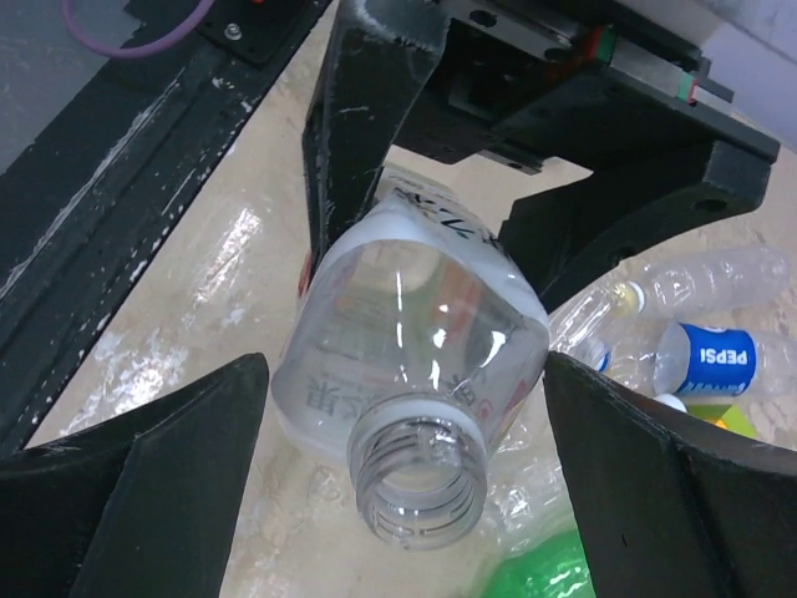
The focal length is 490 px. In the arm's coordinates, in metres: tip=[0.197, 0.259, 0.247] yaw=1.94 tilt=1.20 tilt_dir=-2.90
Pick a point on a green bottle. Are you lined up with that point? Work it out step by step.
Green bottle: pixel (552, 572)
Where the gripper would land if lowered vertically: (403, 365)
Offset right in the picture ≈ 0.170 m
Offset up in the picture ≈ -0.102 m
Picture right, in the arm's axes = (cos(yaw), sin(yaw)) = (cos(1.94), sin(1.94)) = (-0.361, 0.933)
Picture up, in the arm's axes = (-sin(yaw), cos(yaw)) = (-0.933, -0.361)
Move = offset right × picture right + offset up × picture up = 0.170 × (-0.361, 0.933) + (-0.102) × (-0.933, -0.361) = (0.034, 0.195) m
Target = tip + move = (0.197, 0.259) + (0.034, 0.195) = (0.231, 0.454) m
Length of the move = √(0.034² + 0.195²) = 0.198 m
Lined up (within 0.02 m)? 0.198 ≥ 0.02, so no
